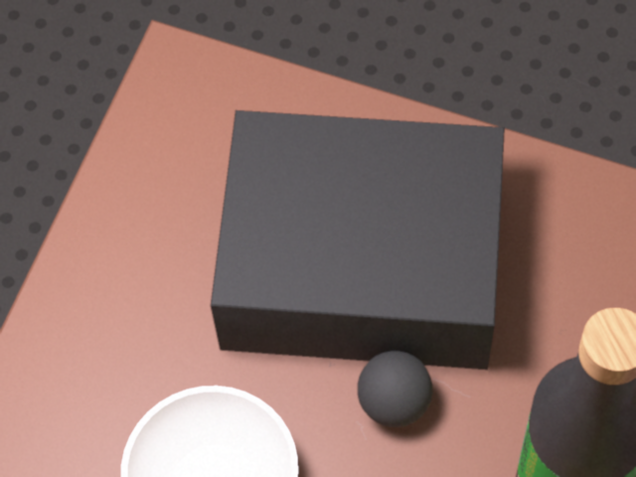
- I need the actual distance from the box located at (359, 238) to the ball located at (395, 389), not the on-screen one. Answer in a sentence.
- I'd say 3.4 in.
- I need the actual distance from the spot at (275, 449) to the spot at (564, 350), not the on-screen one. Answer in a sentence.
- I'd say 7.1 in.
- I need the actual distance from the spot at (608, 300) to the spot at (627, 325), not the on-screen one. Answer in a sentence.
- I'd say 10.2 in.
